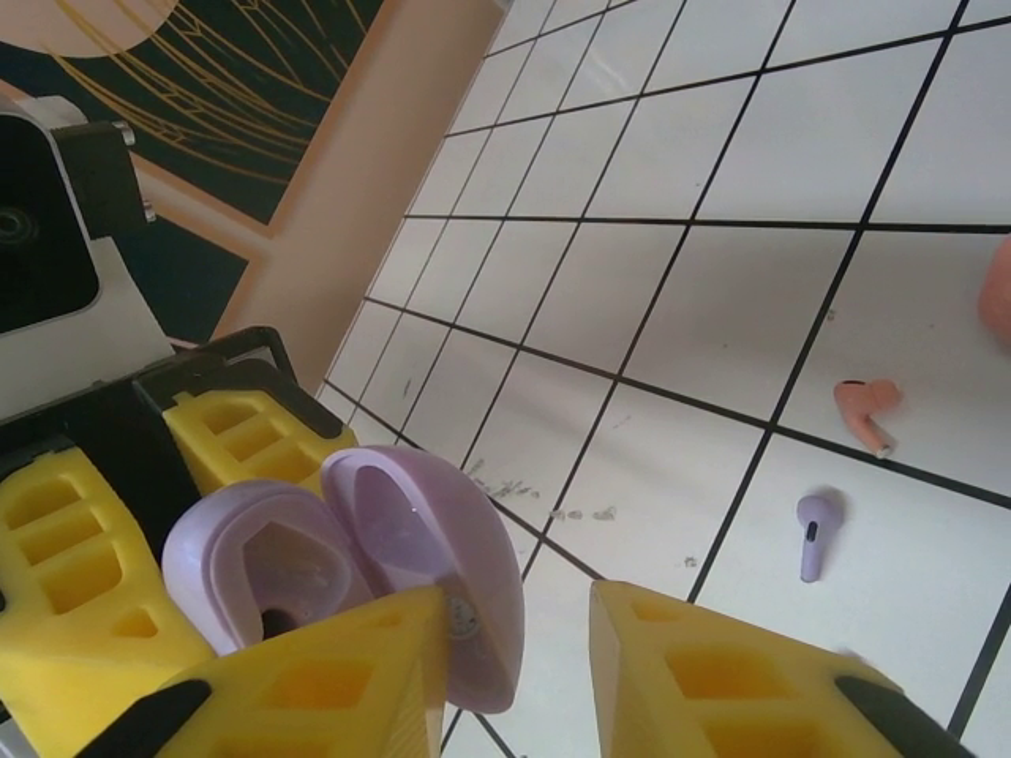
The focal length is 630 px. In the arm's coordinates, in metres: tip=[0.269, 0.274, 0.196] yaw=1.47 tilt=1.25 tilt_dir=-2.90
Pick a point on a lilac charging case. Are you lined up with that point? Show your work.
Lilac charging case: at (258, 561)
Spot straight below the gripper: (518, 615)
Error right in the image ≈ -0.018 m
Error up in the image ≈ 0.005 m
Image right, in the arm's axes = (cos(yaw), sin(yaw)) = (cos(1.47), sin(1.47)) = (0.101, 0.995)
Image up, in the arm's axes = (-sin(yaw), cos(yaw)) = (-0.995, 0.101)
Move = error right · image right + error up · image up = -0.018 · (0.101, 0.995) + 0.005 · (-0.995, 0.101) = (-0.007, -0.017) m
Target = tip + move = (0.269, 0.274) + (-0.007, -0.017) = (0.262, 0.257) m
Distance to move = √((-0.007)² + (-0.017)²) = 0.018 m
Lined up (within 0.02 m)? 0.018 < 0.02, so yes
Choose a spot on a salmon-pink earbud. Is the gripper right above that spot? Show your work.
Salmon-pink earbud: at (858, 398)
Spot straight below the gripper: (518, 615)
Error right in the image ≈ 0.022 m
Error up in the image ≈ 0.111 m
Image right, in the arm's axes = (cos(yaw), sin(yaw)) = (cos(1.47), sin(1.47)) = (0.101, 0.995)
Image up, in the arm's axes = (-sin(yaw), cos(yaw)) = (-0.995, 0.101)
Move = error right · image right + error up · image up = 0.022 · (0.101, 0.995) + 0.111 · (-0.995, 0.101) = (-0.108, 0.033) m
Target = tip + move = (0.269, 0.274) + (-0.108, 0.033) = (0.161, 0.307) m
Distance to move = √((-0.108)² + 0.033²) = 0.113 m
Lined up (within 0.02 m)? 0.113 ≥ 0.02, so no
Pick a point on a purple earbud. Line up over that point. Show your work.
Purple earbud: at (819, 514)
Spot straight below the gripper: (518, 615)
Error right in the image ≈ -0.007 m, after correcting for the viewing angle (in raw pixels, the point is right of the landing spot)
Error up in the image ≈ 0.074 m
Image right, in the arm's axes = (cos(yaw), sin(yaw)) = (cos(1.47), sin(1.47)) = (0.101, 0.995)
Image up, in the arm's axes = (-sin(yaw), cos(yaw)) = (-0.995, 0.101)
Move = error right · image right + error up · image up = -0.007 · (0.101, 0.995) + 0.074 · (-0.995, 0.101) = (-0.074, 0.001) m
Target = tip + move = (0.269, 0.274) + (-0.074, 0.001) = (0.195, 0.275) m
Distance to move = √((-0.074)² + 0.001²) = 0.074 m
Already lined up (within 0.02 m)? 0.074 ≥ 0.02, so no
